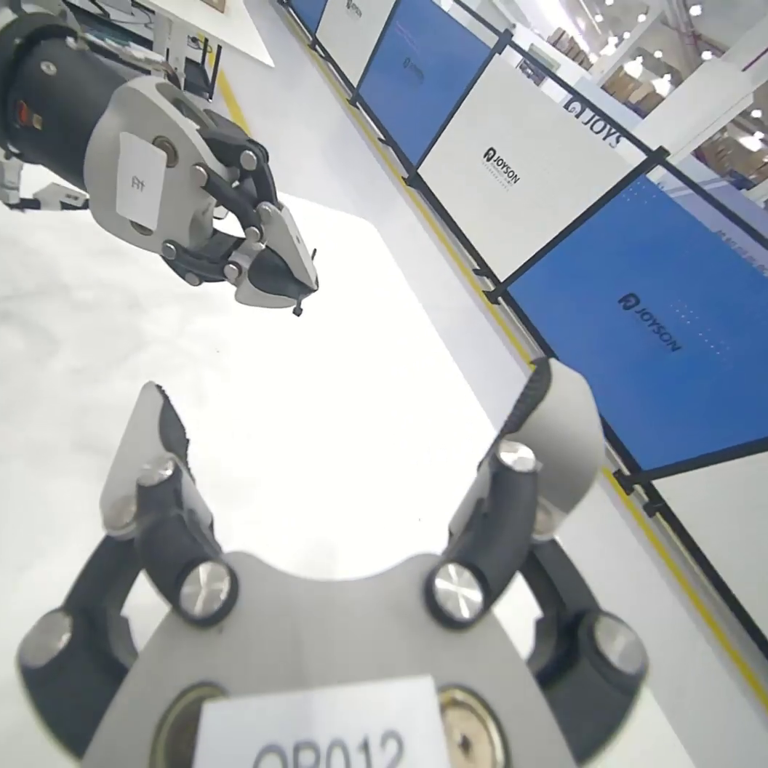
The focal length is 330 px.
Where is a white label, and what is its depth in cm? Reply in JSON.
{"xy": [387, 724], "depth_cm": 4.4}
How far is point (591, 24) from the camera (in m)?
3.61
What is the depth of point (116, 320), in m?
0.30
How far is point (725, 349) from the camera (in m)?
1.53
